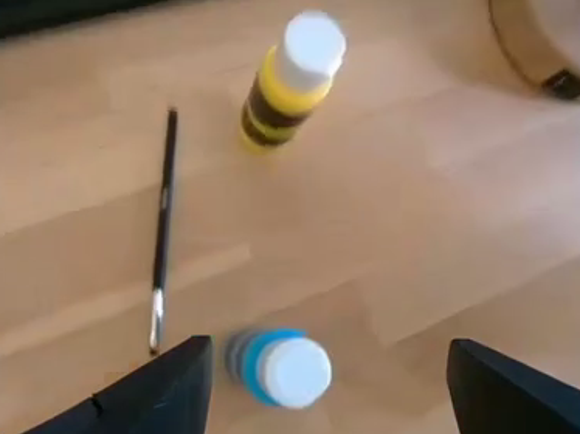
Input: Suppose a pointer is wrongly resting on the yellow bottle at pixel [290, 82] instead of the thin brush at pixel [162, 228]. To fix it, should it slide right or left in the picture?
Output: left
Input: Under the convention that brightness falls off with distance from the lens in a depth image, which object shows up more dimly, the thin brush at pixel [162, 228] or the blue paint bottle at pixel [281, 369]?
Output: the thin brush
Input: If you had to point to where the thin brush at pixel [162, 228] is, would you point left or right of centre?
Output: left
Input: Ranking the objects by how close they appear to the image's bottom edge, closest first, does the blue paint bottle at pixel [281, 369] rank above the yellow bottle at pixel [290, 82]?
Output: yes
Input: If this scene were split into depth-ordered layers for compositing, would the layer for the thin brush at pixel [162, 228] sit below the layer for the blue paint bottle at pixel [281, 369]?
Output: yes
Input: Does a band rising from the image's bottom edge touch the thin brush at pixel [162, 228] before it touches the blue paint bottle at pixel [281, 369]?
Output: no
